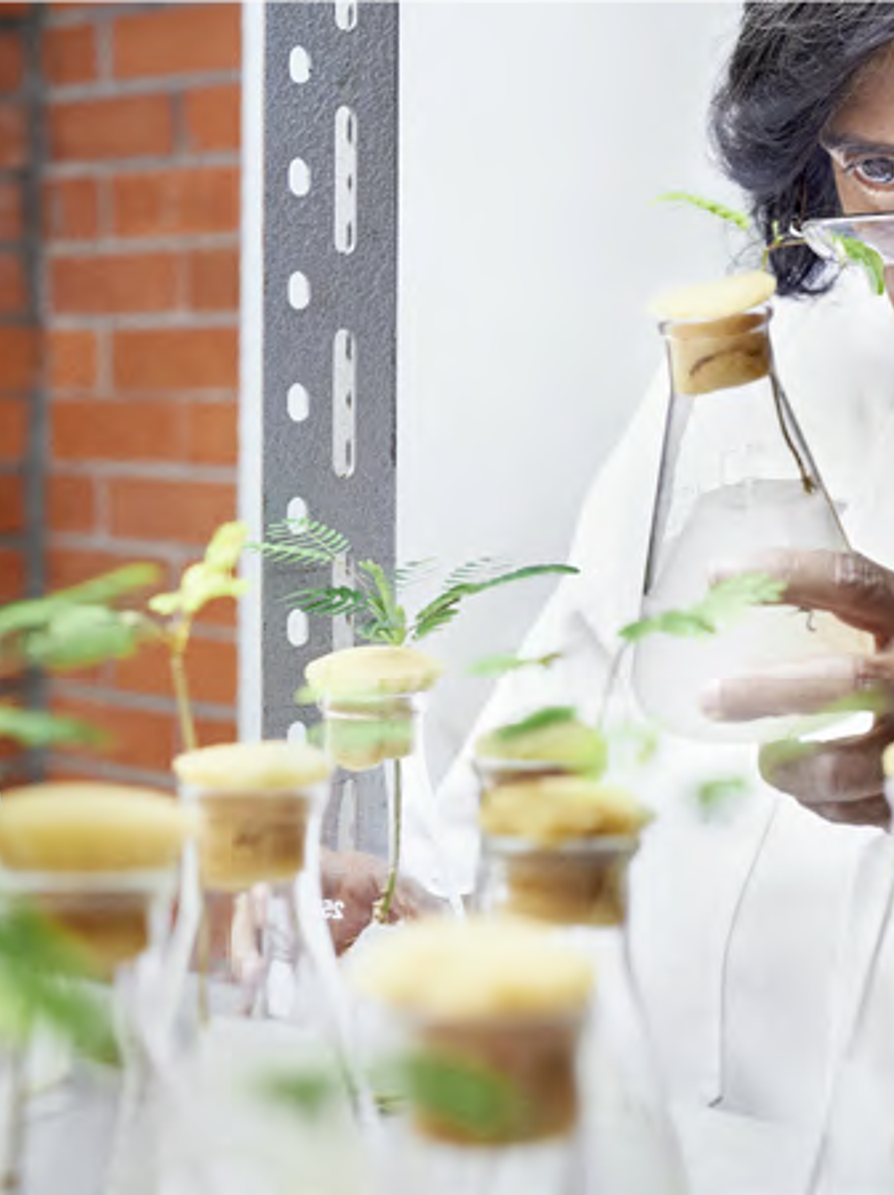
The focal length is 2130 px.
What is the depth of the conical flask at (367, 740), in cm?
78.9
